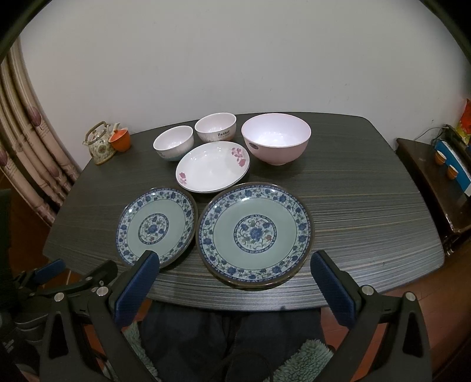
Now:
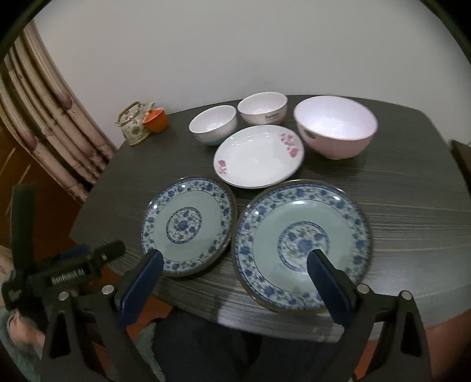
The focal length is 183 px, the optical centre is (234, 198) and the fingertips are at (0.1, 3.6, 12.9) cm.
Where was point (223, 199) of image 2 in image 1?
[185, 204]
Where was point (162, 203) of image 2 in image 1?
[133, 212]
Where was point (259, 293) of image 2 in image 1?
[223, 273]
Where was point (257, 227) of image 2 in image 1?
[216, 222]
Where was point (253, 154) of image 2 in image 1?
[209, 166]
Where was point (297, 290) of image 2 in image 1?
[255, 267]
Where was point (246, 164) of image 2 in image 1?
[203, 174]
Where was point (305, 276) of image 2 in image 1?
[259, 256]
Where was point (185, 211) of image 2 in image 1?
[153, 217]
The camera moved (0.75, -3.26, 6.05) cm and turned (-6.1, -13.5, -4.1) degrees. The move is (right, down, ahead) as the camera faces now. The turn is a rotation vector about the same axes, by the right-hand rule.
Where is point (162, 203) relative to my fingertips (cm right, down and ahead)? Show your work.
In image 1: (133, 212)
Lens distortion: too large to triangulate
Depth ≈ 34.6 cm
Right of the camera ≈ -14.3 cm
Down from the camera ≈ 1.1 cm
From the fingertips = (right, down, depth) - fingertips = (-14.3, 1.1, 34.6) - (0.1, 3.6, 12.9) = (-14.4, -2.5, 21.7) cm
Is that point where the fingertips would close? no
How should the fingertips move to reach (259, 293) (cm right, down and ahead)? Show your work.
In image 1: (223, 273)
Lens distortion: too large to triangulate
Depth ≈ 19.8 cm
Right of the camera ≈ 3.1 cm
Down from the camera ≈ 11.6 cm
From the fingertips = (right, down, depth) - fingertips = (3.1, 11.6, 19.8) - (0.1, 3.6, 12.9) = (3.0, 8.0, 6.9) cm
Is that point where the fingertips would close? no
